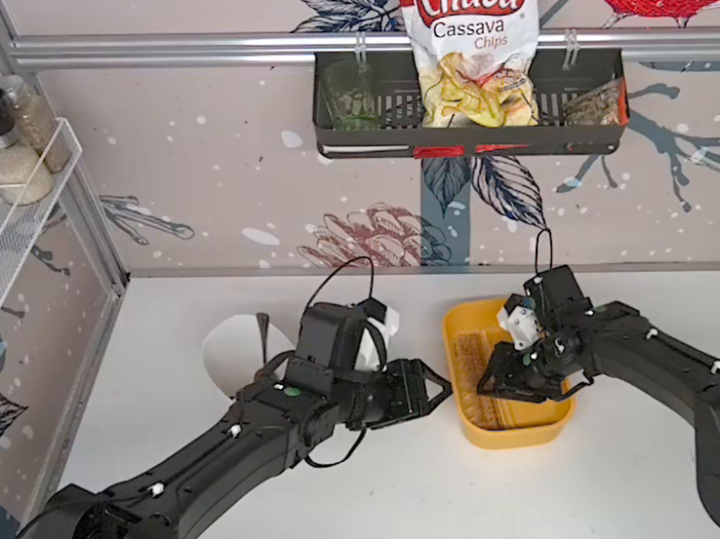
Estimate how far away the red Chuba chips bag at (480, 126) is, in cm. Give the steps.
Actual span ≈ 15.3 cm
Edges: (420, 127), (540, 126)
Apparent span = √((540 - 420)² + (127 - 126)²) = 120 px
Focal length ≈ 710 px
Depth = focal length × actual span / apparent span = 710 × 15.3 / 120 = 90.5 cm
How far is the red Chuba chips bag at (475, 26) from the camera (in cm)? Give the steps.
Actual span ≈ 16.3 cm
Edges: (408, 26), (542, 26)
Apparent span = 542 - 408 = 134 px
Depth = focal length × actual span / apparent span = 710 × 16.3 / 134 = 86.4 cm
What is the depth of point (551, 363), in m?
0.88
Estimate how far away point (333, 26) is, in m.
0.96
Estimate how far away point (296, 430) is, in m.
0.63
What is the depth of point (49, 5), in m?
0.92
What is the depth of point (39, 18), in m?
0.93
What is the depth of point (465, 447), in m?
1.00
